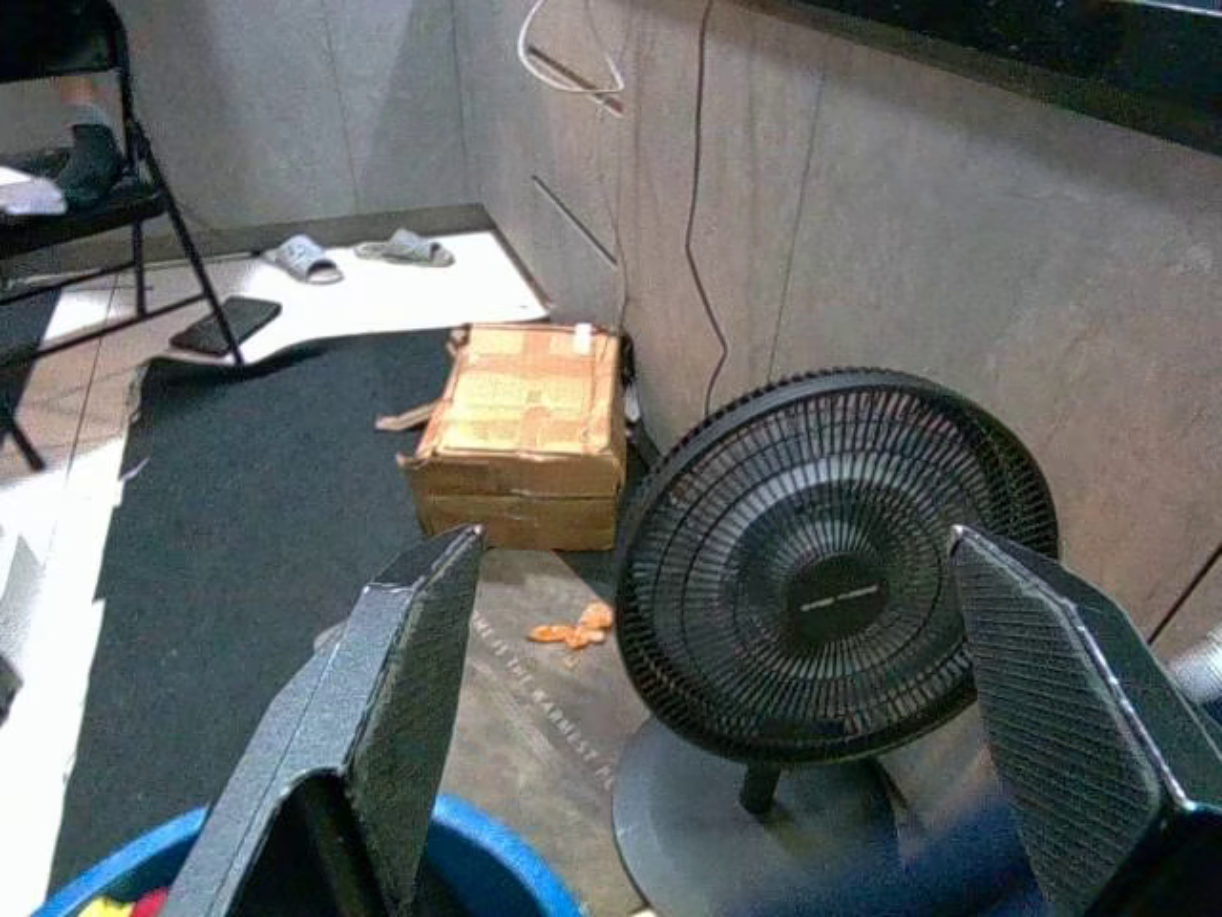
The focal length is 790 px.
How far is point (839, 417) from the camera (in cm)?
51.8
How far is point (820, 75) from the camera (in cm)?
72.0
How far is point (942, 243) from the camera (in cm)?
62.4
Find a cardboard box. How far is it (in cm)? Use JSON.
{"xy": [520, 457], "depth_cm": 107.9}
